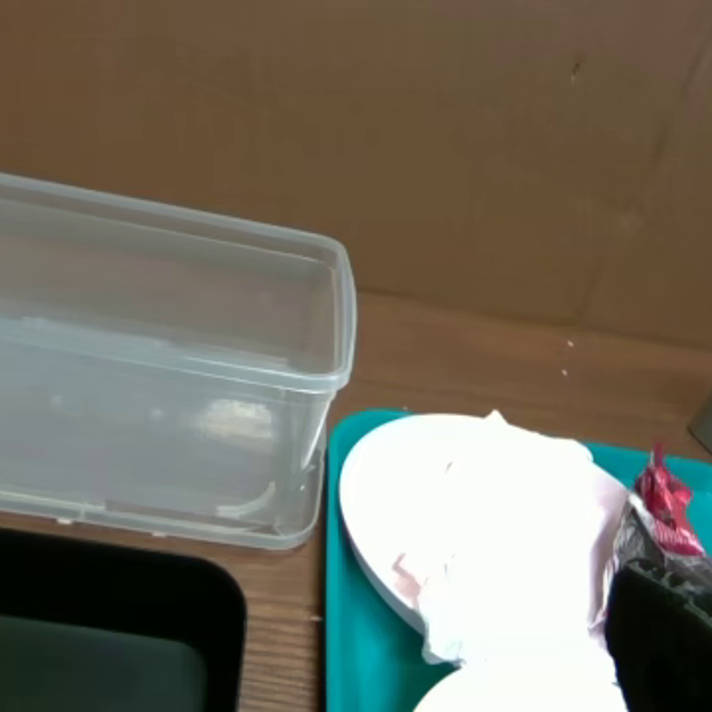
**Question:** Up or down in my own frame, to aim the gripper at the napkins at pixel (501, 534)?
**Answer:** Move the gripper down.

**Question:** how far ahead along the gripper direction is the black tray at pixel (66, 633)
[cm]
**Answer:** 11.4 cm more.

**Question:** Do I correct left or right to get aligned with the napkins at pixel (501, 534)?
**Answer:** Right, as far as I can tell.

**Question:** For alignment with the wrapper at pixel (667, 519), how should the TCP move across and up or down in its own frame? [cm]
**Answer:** You'd move 18.9 cm right and 14.9 cm down.

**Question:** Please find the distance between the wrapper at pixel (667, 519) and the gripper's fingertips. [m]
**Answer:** About 0.307 m.

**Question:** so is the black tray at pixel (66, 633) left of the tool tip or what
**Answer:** Yes

